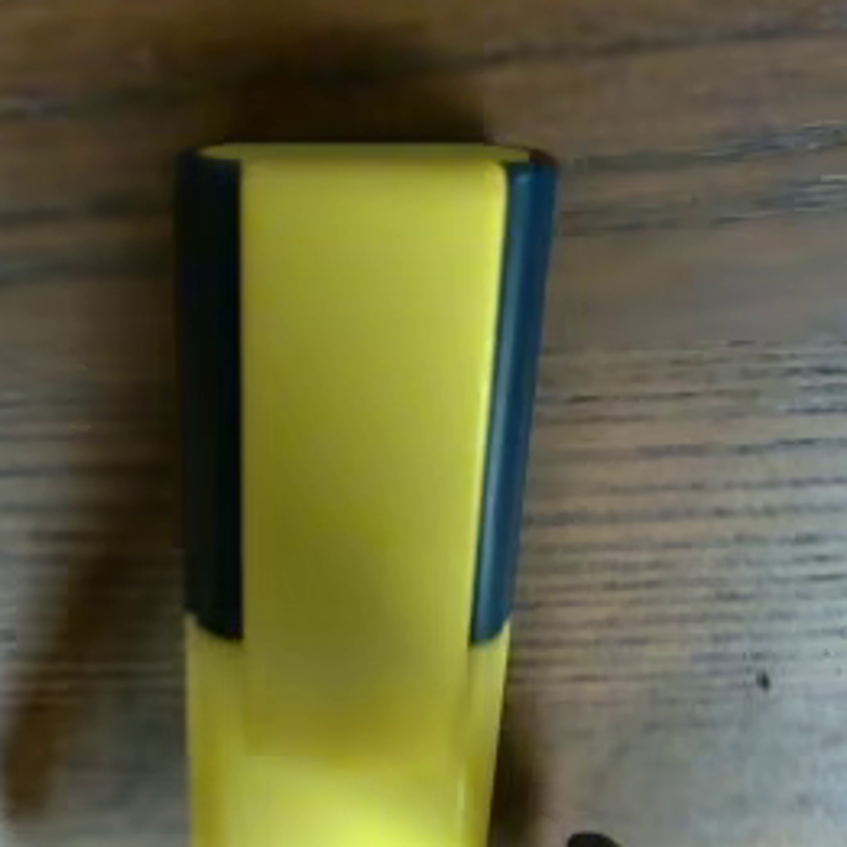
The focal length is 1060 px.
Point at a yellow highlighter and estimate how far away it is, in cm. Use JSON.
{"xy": [355, 543], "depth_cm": 7.0}
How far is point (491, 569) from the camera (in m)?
0.072
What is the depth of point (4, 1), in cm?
7.1
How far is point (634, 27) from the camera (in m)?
0.070
